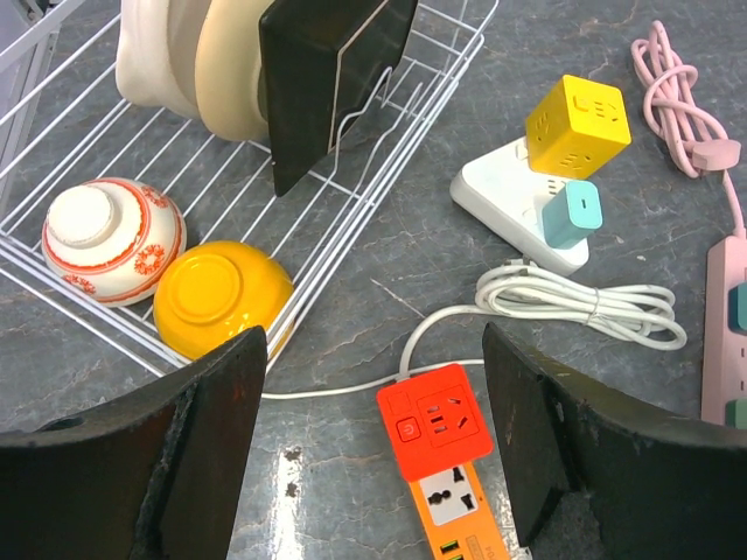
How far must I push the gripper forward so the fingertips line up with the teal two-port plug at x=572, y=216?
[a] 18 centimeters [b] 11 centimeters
[a]
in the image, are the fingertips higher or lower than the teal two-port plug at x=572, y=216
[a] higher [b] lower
[b]
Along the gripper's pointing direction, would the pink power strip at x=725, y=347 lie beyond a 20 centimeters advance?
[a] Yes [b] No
[b]
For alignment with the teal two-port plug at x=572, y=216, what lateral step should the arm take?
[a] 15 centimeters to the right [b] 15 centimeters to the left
[a]
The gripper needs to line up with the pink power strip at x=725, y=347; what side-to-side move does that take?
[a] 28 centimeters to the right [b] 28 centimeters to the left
[a]
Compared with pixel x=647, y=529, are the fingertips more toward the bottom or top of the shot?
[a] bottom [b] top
[b]
